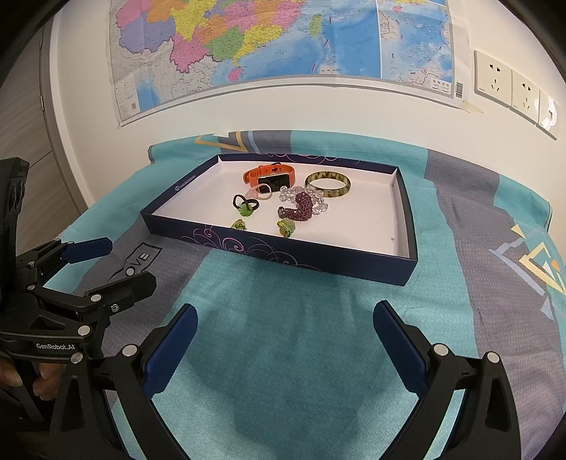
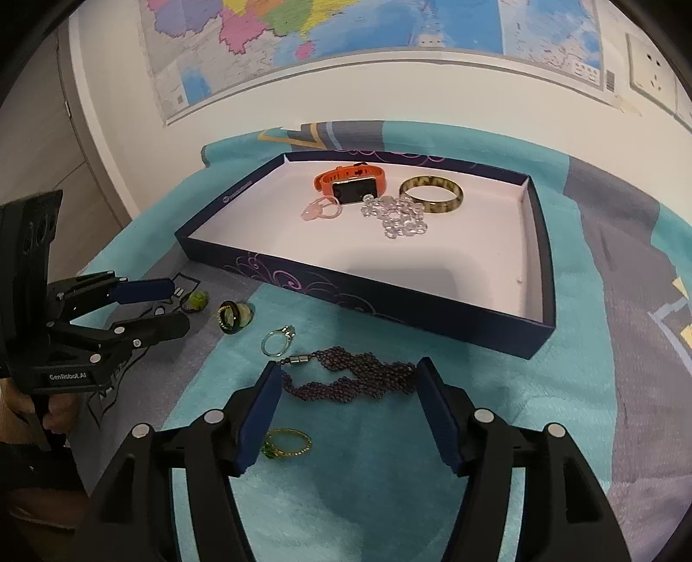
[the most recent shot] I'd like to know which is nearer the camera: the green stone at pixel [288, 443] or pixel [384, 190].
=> I'd say the green stone at pixel [288, 443].
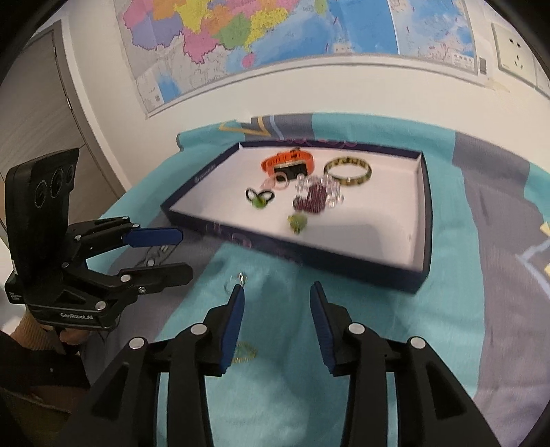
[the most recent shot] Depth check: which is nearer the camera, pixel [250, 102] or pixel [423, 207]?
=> Should be pixel [423, 207].
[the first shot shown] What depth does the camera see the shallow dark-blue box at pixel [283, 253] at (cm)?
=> Estimated at 17.9 centimeters.
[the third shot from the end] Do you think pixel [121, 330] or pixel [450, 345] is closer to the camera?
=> Going with pixel [450, 345].
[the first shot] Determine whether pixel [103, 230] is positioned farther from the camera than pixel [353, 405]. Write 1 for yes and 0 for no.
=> 1
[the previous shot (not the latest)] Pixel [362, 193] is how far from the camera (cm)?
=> Approximately 23.1 centimeters.
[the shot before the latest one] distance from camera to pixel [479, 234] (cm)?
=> That's 18.8 centimeters.
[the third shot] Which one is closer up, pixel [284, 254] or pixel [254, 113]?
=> The closer one is pixel [284, 254].
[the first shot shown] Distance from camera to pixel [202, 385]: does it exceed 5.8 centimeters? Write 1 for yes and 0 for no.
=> 1
